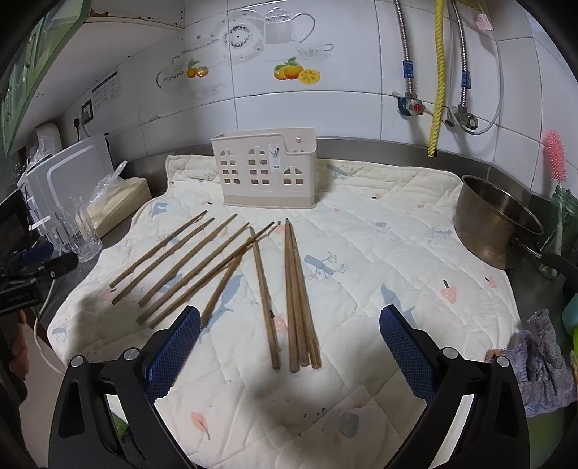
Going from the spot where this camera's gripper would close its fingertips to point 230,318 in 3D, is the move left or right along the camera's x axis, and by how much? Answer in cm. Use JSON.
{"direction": "left", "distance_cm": 6.4}

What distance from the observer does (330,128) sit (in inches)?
17.22

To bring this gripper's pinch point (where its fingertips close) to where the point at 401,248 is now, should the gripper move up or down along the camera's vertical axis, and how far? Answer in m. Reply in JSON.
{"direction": "up", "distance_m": 0.031}

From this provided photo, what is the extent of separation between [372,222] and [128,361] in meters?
0.37

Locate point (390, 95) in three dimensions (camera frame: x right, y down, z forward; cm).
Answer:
(21.8, -32.0, 36.0)

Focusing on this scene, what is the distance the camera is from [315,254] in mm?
303

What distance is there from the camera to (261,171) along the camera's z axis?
1.254ft

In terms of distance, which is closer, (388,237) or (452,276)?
(452,276)

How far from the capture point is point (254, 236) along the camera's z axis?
0.34 metres

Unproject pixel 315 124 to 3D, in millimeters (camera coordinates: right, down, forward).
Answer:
(59, -267, 438)

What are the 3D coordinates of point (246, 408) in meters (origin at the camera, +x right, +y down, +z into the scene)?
(-0.035, 0.134, 0.144)

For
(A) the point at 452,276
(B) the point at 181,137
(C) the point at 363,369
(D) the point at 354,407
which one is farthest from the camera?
(B) the point at 181,137

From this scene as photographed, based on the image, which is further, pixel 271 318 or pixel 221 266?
pixel 221 266

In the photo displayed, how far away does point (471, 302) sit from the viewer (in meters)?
0.20

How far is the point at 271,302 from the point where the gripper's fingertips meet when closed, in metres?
0.12

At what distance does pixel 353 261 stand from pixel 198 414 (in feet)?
0.83

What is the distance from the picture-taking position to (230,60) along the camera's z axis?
1.201 feet

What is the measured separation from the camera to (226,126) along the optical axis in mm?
473

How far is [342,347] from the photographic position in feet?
0.62

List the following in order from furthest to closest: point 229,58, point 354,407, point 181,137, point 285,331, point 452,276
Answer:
1. point 181,137
2. point 229,58
3. point 452,276
4. point 285,331
5. point 354,407

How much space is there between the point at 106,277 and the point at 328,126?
53.0cm

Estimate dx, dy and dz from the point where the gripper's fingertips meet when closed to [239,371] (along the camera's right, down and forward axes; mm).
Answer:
(-46, 77, 45)

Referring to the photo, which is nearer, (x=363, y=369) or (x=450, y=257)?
(x=363, y=369)

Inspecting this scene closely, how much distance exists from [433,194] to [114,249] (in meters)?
0.68

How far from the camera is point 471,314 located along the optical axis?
188 millimetres

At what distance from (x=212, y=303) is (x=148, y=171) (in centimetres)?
55.0

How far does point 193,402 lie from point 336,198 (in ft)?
1.36
